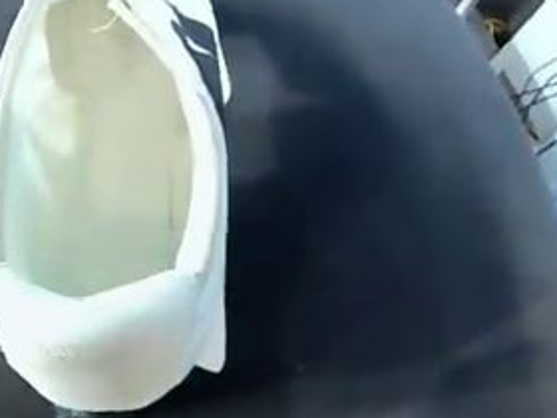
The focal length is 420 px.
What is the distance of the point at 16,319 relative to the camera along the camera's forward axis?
2.56 inches

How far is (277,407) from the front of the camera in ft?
0.616

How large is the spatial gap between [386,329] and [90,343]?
0.187 m

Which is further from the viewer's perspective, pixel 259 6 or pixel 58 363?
pixel 259 6

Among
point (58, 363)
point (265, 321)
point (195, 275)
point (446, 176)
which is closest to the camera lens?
point (58, 363)

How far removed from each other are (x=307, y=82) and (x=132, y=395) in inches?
9.48

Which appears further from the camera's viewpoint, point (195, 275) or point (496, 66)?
point (496, 66)

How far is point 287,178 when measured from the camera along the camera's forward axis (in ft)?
0.788

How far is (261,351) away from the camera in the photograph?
196mm

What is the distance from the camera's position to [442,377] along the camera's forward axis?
0.734ft

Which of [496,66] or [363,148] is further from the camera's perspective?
[496,66]

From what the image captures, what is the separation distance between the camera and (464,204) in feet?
0.922

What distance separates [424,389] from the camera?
21.7cm

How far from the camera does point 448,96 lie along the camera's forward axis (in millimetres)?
326

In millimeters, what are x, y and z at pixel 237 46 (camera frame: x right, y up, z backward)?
(-22, 112, -275)

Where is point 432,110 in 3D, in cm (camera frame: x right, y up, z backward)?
(12.2, 8.0, -31.0)

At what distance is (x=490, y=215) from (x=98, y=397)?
29.2 centimetres

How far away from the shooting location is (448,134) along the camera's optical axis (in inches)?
12.00

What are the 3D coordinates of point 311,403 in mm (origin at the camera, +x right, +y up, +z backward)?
(19, -94, -194)

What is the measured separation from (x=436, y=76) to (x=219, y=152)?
0.276m

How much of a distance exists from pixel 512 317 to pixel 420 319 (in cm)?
8.8

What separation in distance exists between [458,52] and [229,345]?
0.345 metres

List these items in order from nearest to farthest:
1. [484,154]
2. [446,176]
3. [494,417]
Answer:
1. [494,417]
2. [446,176]
3. [484,154]
